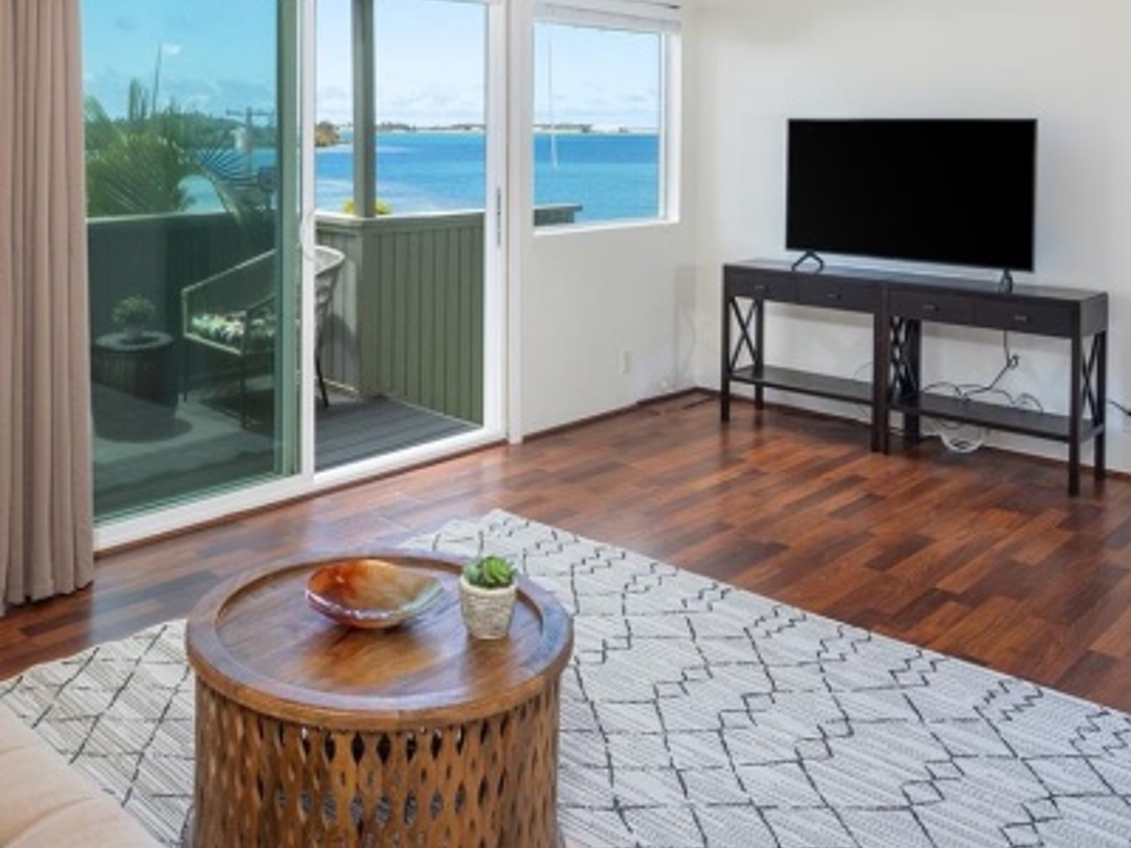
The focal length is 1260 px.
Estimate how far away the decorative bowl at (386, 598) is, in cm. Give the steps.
Edges: (306, 591), (449, 591)
True size ≈ 28.3 cm
Size in pixels = 449 − 306 = 143 px
Depth = focal length × true size / size in pixels = 1260 × 28.3 / 143 = 249.4 cm
